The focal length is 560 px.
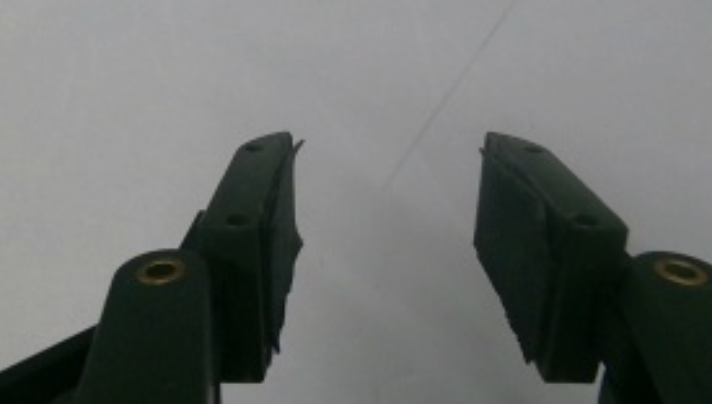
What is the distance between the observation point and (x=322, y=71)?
19.2 centimetres

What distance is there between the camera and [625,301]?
0.070 meters

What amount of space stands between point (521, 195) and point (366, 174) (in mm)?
87

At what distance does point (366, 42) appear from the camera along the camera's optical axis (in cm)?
19.4

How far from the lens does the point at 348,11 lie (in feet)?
0.663

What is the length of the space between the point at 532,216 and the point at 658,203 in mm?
87

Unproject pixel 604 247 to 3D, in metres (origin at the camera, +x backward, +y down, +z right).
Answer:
(-0.074, 0.006, 0.032)

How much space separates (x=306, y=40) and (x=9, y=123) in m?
0.117

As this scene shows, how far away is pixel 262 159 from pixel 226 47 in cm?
12.4

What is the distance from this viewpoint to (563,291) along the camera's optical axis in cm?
7.6

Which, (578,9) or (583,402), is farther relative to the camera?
(578,9)

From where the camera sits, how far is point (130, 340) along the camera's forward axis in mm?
60

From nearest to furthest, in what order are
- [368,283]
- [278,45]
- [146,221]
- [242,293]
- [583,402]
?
[242,293], [583,402], [368,283], [146,221], [278,45]

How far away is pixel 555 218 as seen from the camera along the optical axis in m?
0.078

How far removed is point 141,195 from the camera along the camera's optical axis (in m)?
0.182

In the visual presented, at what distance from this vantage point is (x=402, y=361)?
0.477ft

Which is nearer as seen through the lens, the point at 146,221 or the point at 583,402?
the point at 583,402

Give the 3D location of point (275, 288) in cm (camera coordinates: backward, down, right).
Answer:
(-8.1, 1.2, -1.1)

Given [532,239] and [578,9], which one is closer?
[532,239]

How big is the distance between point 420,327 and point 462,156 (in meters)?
0.052

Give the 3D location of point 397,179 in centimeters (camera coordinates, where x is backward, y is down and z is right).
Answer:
(-16.8, -0.7, 1.2)

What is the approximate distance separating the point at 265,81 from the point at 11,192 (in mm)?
96

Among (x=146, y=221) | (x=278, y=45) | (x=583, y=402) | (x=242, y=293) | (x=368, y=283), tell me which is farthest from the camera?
(x=278, y=45)
